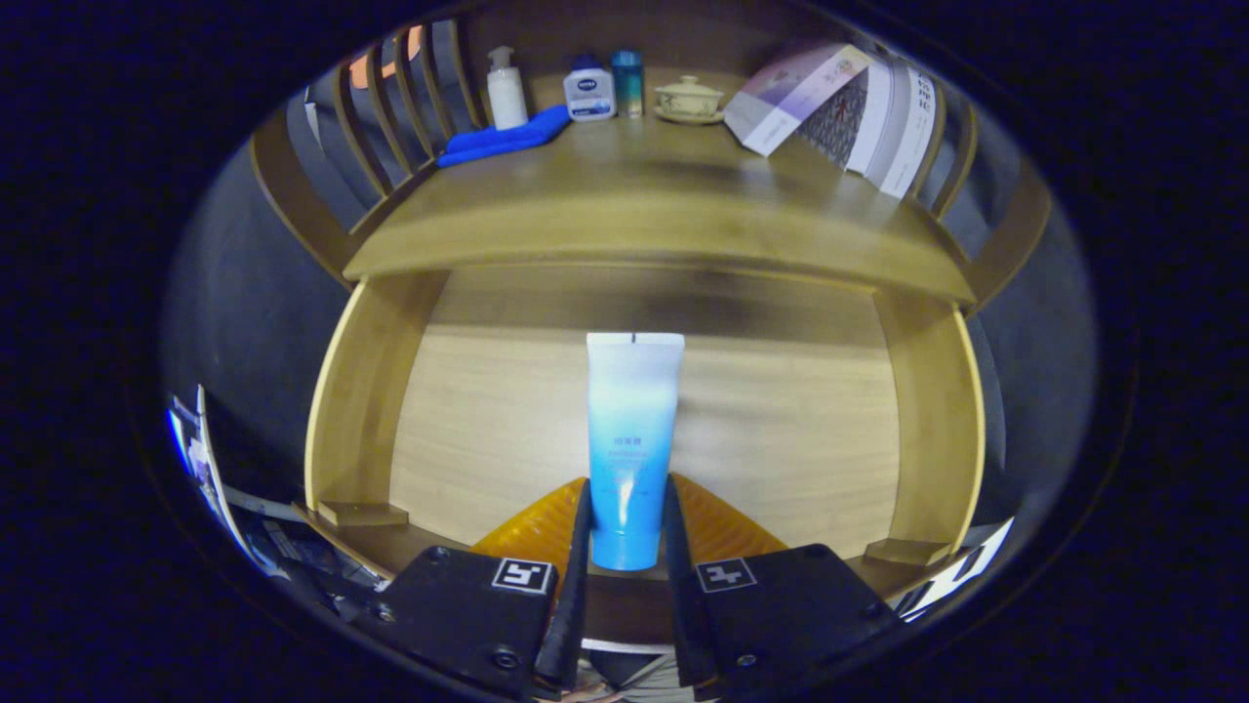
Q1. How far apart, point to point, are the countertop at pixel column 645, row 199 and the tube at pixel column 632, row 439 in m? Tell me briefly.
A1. I get 0.164 m.

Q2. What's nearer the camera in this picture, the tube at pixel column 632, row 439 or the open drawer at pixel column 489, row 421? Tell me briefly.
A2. The tube is closer to the camera.

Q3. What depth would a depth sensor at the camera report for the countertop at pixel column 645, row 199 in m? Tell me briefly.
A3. Estimated at 0.178 m.

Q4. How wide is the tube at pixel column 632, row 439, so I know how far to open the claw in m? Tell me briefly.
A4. About 0.032 m, judging by the image.

